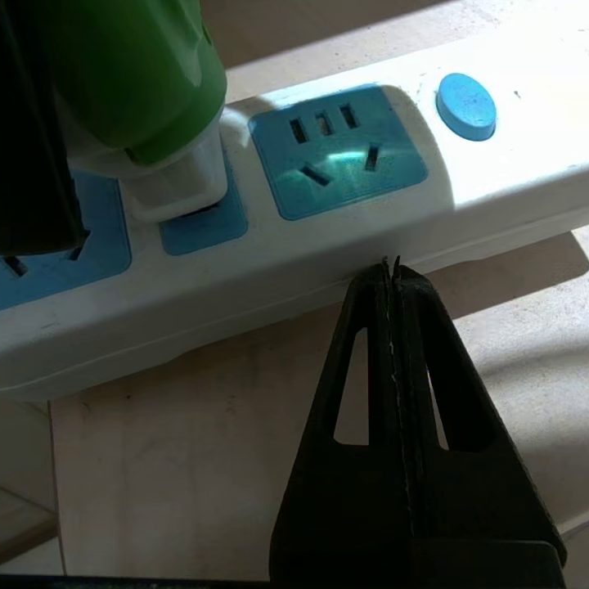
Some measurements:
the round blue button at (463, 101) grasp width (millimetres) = 21
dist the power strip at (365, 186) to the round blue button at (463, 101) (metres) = 0.04
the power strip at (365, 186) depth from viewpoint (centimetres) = 14
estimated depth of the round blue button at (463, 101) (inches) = 6
